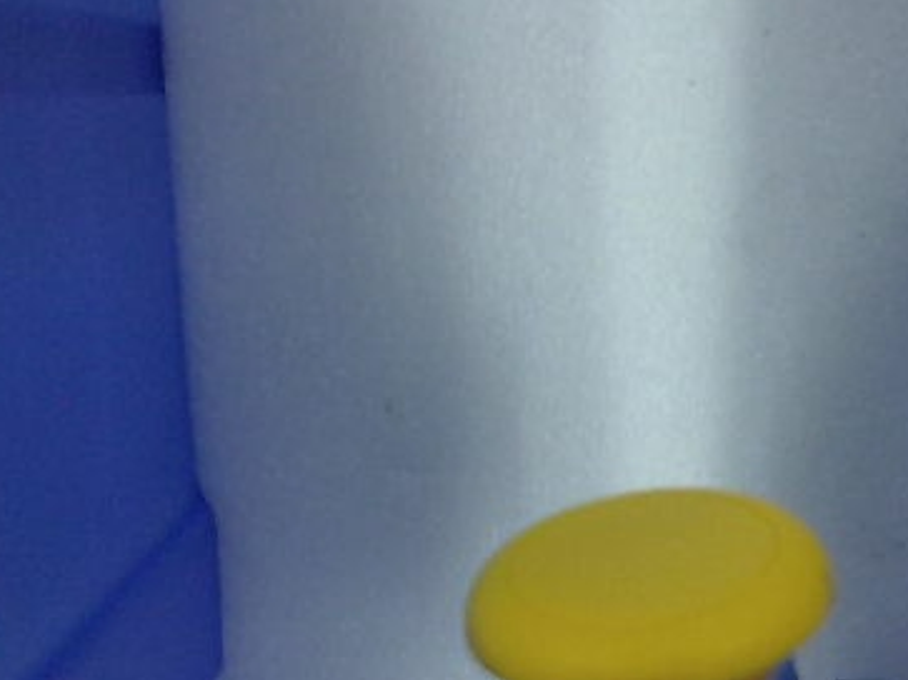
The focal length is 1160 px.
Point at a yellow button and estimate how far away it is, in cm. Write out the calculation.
Pixel: (646, 598)
Endpoints: (469, 622), (831, 577)
Span in pixels = √((831 - 469)² + (622 - 577)²) = 365 px
Real span ≈ 4.4 cm
Depth = focal length · real span / span in pixels = 1160 · 4.4 / 365 = 14.0 cm
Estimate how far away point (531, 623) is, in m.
0.131
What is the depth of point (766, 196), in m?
0.199
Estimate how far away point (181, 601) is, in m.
0.195
